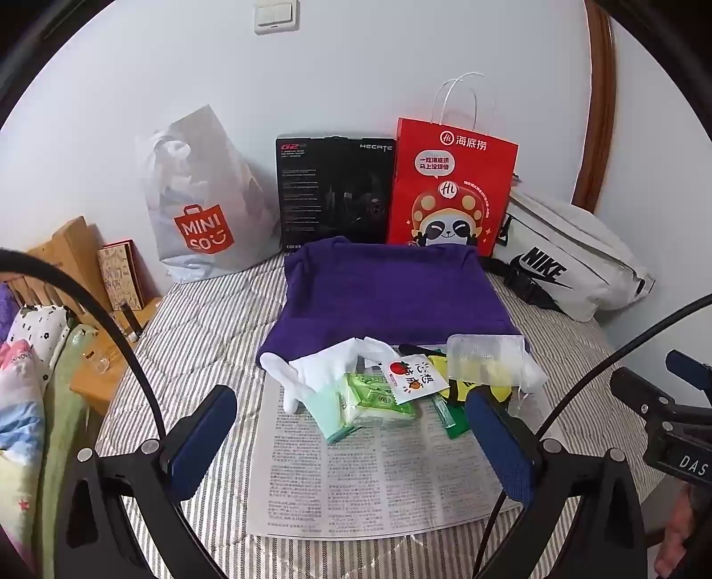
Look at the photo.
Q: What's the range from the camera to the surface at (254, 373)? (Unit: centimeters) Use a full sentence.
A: The surface at (254, 373) lies at roughly 33.2 centimeters from the camera.
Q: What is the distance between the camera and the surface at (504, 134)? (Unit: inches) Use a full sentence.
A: The z-distance from the camera to the surface at (504, 134) is 17.9 inches.
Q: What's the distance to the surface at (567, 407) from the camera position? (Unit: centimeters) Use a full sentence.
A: The range from the camera to the surface at (567, 407) is 28.6 centimeters.
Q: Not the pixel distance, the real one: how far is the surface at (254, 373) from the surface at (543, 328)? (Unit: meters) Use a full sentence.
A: The distance of the surface at (254, 373) from the surface at (543, 328) is about 0.483 meters.
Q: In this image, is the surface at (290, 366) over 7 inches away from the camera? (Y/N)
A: Y
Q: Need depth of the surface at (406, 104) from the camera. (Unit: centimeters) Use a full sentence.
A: Relative to the camera, the surface at (406, 104) sits at a depth of 41.9 centimeters.
